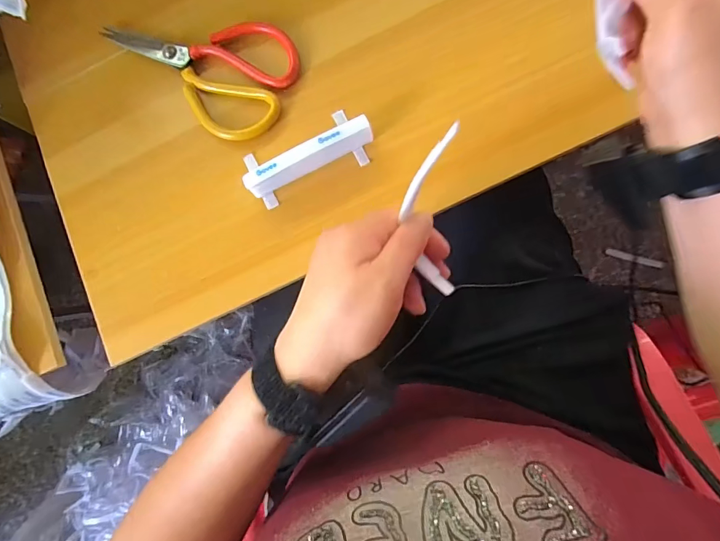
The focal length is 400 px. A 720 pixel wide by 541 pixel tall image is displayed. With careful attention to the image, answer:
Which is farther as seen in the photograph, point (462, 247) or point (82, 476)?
point (82, 476)

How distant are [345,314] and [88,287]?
0.960ft

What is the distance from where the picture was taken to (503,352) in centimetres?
37.9

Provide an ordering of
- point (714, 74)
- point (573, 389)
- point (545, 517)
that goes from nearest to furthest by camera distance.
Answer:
point (545, 517), point (714, 74), point (573, 389)

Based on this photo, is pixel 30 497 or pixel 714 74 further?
pixel 30 497

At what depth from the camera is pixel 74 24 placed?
409mm

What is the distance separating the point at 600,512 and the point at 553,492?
0.021 m

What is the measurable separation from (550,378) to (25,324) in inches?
19.17

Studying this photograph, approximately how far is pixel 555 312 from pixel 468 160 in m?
0.156

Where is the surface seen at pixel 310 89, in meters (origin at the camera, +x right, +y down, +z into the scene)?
(-0.048, -0.174, 0.379)

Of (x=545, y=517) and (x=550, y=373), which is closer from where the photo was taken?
(x=545, y=517)

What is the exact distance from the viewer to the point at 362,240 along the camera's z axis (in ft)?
0.827

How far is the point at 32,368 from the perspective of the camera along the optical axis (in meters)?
0.367

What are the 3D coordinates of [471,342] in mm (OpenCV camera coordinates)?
(105, 68, 389)

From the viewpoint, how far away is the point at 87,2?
1.368ft

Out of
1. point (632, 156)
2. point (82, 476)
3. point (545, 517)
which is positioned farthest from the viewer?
point (82, 476)

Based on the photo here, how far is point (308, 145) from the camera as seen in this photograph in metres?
0.343

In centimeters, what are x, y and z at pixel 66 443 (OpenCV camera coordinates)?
(-66.8, 39.2, 88.8)

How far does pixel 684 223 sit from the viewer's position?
30.2 cm

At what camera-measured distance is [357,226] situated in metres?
0.260

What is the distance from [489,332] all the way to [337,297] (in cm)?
19.9

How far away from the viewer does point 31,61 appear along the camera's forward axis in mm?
403

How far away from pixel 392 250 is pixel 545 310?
19.4cm
